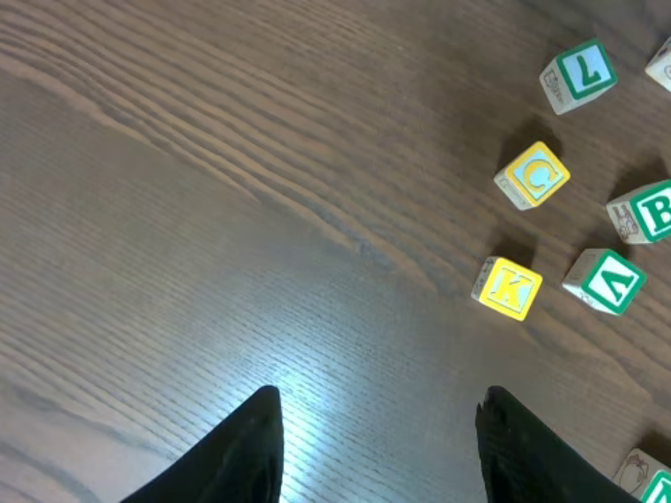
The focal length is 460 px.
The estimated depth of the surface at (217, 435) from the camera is 7.3cm.
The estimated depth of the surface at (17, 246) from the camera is 33.6cm.
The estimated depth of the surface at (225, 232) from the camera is 31.8cm.
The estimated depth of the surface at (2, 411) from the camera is 33.8cm.
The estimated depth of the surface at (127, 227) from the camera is 32.6cm.
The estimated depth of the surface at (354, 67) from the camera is 30.7cm.
